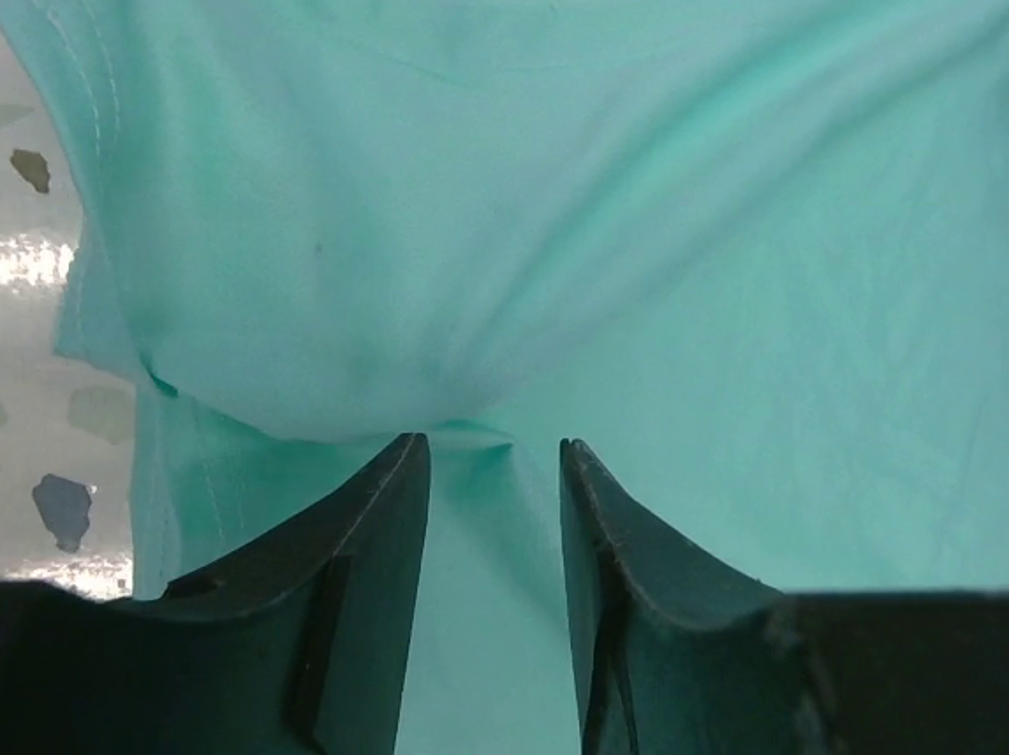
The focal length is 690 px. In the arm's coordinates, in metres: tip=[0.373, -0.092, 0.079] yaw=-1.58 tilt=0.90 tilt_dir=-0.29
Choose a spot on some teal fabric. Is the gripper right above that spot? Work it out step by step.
Teal fabric: at (743, 236)
Going straight down, the gripper lands at: (424, 417)
Error right in the picture ≈ 0.123 m
Error up in the picture ≈ 0.065 m
Picture right, in the arm's axes = (cos(yaw), sin(yaw)) = (cos(-1.58), sin(-1.58)) = (-0.009, -1.000)
Picture up, in the arm's axes = (-sin(yaw), cos(yaw)) = (1.000, -0.009)
Move = error right × picture right + error up × picture up = 0.123 × (-0.009, -1.000) + 0.065 × (1.000, -0.009) = (0.064, -0.124) m
Goal = tip + move = (0.373, -0.092) + (0.064, -0.124) = (0.437, -0.216) m
Length of the move = √(0.064² + (-0.124)²) = 0.140 m
Lined up (within 0.02 m)? 0.140 ≥ 0.02, so no
